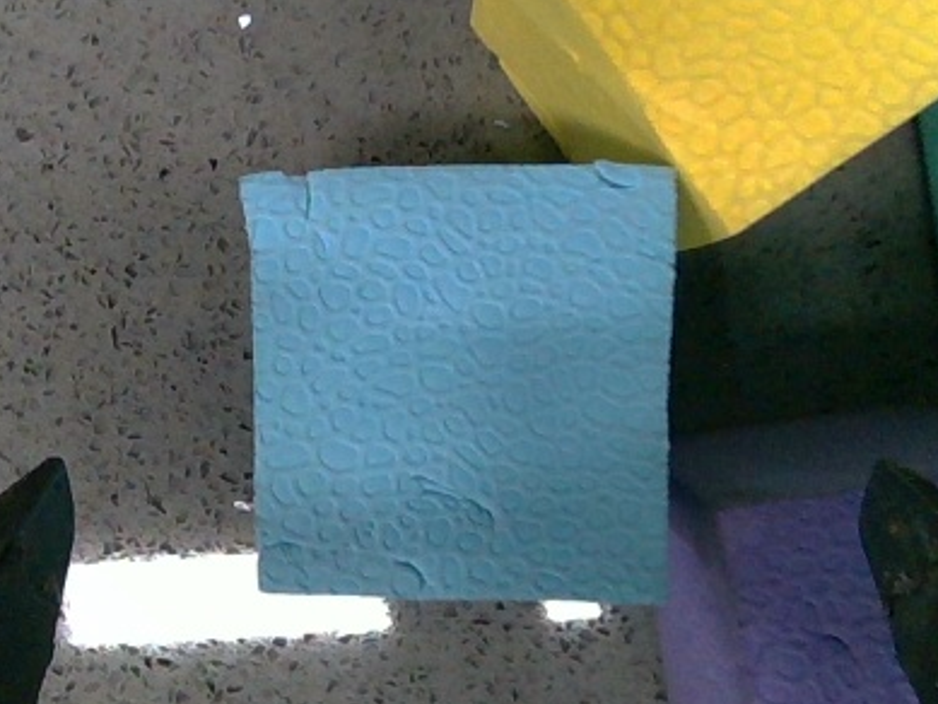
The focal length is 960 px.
the smooth blue block seen at column 461, row 319 depth: 12.8 cm
width (the smooth blue block seen at column 461, row 319): 5.4 cm
